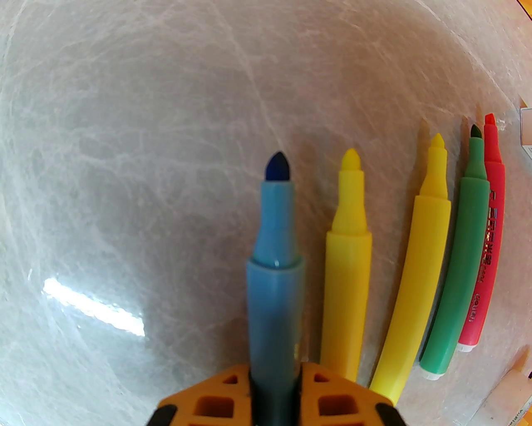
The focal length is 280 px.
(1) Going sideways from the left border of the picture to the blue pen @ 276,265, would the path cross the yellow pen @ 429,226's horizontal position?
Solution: No
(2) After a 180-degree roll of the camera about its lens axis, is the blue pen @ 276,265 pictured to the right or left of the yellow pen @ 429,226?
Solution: Right
